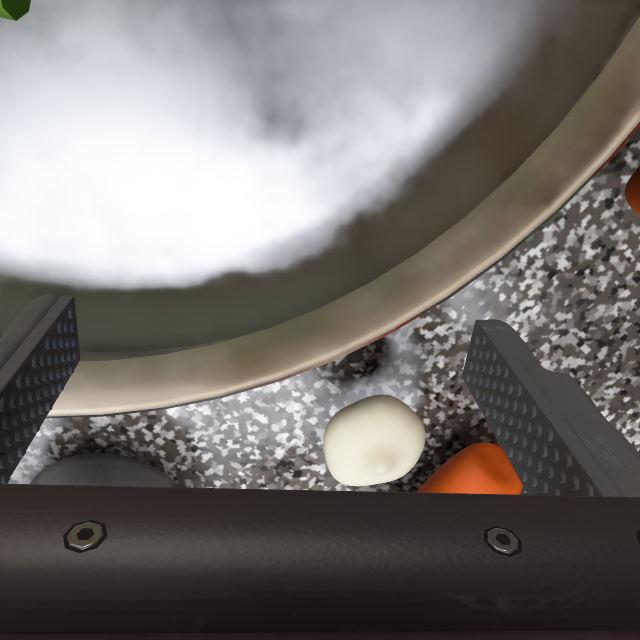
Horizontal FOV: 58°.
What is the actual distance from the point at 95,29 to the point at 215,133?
0.213ft

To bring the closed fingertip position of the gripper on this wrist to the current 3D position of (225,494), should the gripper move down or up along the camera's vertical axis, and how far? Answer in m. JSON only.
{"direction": "down", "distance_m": 0.017}

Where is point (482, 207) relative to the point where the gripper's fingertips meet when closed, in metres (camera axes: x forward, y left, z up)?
(0.068, -0.077, 0.051)

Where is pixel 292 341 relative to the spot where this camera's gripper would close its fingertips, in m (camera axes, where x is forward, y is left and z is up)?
(0.080, 0.000, -0.004)

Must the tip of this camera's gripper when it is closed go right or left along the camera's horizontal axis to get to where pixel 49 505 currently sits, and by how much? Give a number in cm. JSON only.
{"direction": "left", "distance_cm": 2.2}

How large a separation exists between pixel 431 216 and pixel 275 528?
0.247 meters

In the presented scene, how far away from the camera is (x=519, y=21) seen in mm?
258

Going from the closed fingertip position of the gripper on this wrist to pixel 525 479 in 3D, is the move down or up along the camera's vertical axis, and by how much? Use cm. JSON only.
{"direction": "down", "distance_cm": 3.1}

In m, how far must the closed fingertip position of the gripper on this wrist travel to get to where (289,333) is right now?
0.082

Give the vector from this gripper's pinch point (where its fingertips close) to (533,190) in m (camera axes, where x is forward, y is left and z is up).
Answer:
(0.057, -0.094, 0.055)

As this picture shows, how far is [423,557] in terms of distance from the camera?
68mm

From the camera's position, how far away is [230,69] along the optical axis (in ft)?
0.846

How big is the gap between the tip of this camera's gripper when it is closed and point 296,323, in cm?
8.4

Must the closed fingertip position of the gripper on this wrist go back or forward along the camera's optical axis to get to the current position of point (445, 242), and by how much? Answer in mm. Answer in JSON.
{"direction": "forward", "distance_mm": 71}

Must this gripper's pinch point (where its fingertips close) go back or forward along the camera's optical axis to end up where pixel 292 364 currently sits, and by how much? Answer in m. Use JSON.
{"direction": "forward", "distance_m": 0.073}

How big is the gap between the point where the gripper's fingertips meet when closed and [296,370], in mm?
74

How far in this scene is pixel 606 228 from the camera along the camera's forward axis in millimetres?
316

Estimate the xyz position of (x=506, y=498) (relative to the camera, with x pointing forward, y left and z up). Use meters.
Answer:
(0.079, -0.026, -0.025)

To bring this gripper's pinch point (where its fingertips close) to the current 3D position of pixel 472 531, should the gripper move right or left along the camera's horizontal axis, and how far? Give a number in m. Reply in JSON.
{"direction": "right", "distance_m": 0.031}
